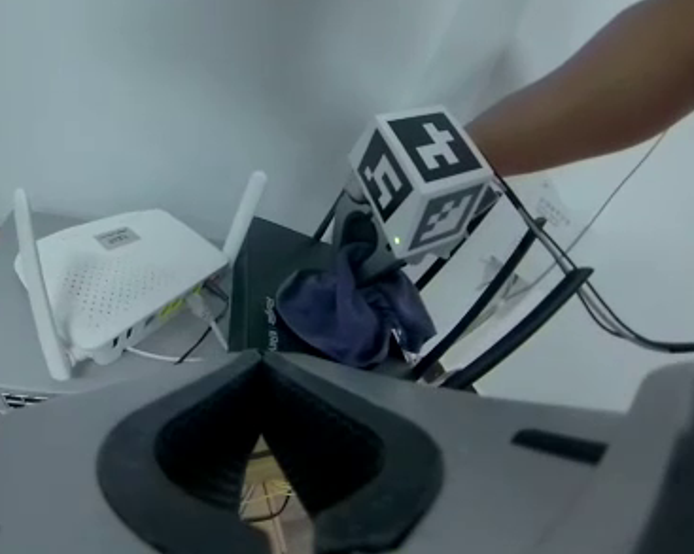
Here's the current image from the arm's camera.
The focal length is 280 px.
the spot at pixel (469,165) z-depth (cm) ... 18.1
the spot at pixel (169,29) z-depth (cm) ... 18.5
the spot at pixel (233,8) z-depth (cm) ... 20.4
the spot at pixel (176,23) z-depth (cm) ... 18.5
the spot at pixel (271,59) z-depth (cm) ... 26.8
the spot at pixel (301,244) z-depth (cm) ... 37.7
